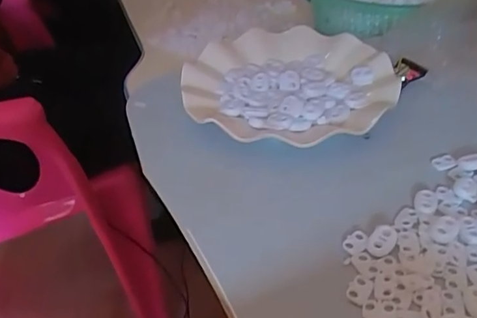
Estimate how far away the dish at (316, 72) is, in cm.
43.1
